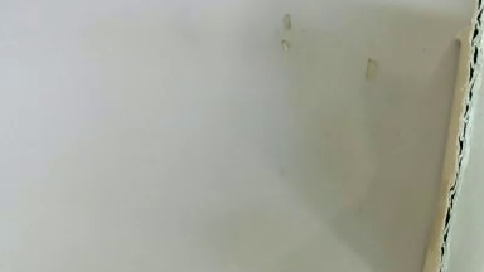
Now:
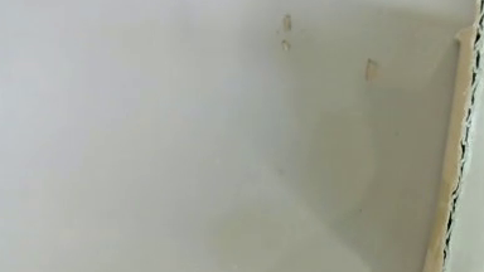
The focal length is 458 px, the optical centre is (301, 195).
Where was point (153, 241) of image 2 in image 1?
[152, 241]
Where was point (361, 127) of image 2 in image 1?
[361, 127]
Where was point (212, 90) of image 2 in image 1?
[211, 89]
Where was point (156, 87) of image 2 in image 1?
[156, 87]
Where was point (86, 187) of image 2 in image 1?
[85, 187]
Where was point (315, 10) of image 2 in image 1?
[315, 10]
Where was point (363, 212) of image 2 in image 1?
[363, 212]
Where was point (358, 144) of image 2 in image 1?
[358, 144]
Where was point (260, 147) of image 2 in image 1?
[259, 147]
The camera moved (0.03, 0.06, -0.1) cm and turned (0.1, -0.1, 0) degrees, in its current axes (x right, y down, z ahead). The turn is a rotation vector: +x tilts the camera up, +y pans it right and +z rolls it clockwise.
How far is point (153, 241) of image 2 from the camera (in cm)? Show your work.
Same point in image 1: (152, 241)
Lens distortion: too large to triangulate
Estimated depth ≈ 29.7 cm
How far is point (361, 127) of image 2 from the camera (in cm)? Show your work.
Same point in image 1: (361, 127)
Lens distortion: small
Corrected for the turn = (361, 127) rotated by (-0.1, 0.1, 0) degrees = (362, 128)
Shift in x = 362 − 361 = 1 px, too small to triangulate
Estimated depth ≈ 27.9 cm
